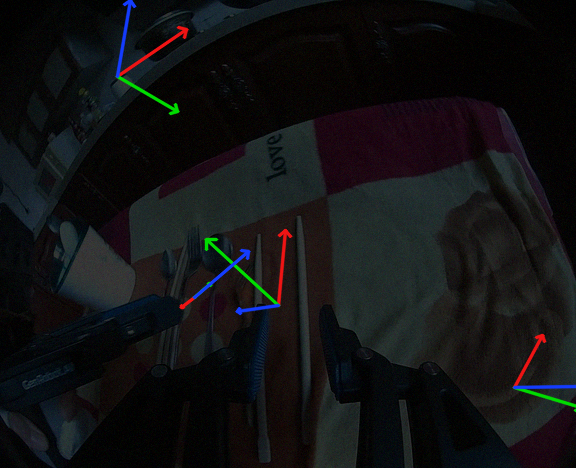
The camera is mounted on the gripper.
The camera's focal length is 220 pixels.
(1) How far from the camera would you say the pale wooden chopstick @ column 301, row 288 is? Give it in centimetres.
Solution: 17.8
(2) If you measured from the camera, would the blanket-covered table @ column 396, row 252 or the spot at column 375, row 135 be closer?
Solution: blanket-covered table @ column 396, row 252
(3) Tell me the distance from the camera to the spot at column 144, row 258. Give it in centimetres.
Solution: 30.3
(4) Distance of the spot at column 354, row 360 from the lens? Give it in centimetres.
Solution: 7.5
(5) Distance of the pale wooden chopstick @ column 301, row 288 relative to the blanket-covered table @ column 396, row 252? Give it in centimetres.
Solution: 8.2
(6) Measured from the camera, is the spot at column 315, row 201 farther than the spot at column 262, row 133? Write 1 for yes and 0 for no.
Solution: 0
